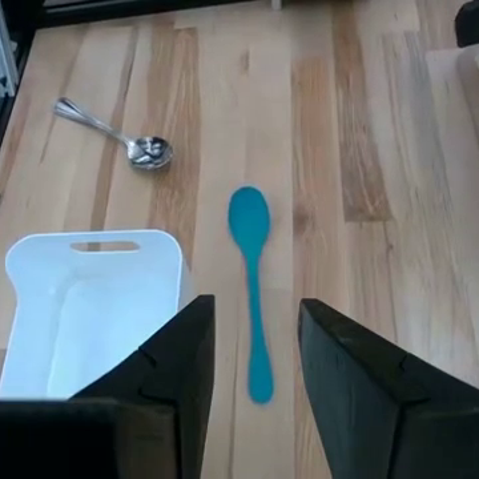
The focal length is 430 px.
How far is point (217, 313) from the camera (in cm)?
35.9
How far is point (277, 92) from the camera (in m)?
0.441
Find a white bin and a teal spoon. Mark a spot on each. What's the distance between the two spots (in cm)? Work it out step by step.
White bin: at (101, 297), depth ≈ 38.2 cm
Teal spoon: at (249, 220), depth ≈ 37.8 cm
Offset across the image ≈ 14.7 cm
Depth offset = 38.2 − 37.8 = 0.4 cm
Total distance = √(offset across the image² + depth offset²) = √(14.7² + 0.4²) = 14.7 cm
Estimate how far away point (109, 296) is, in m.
0.381
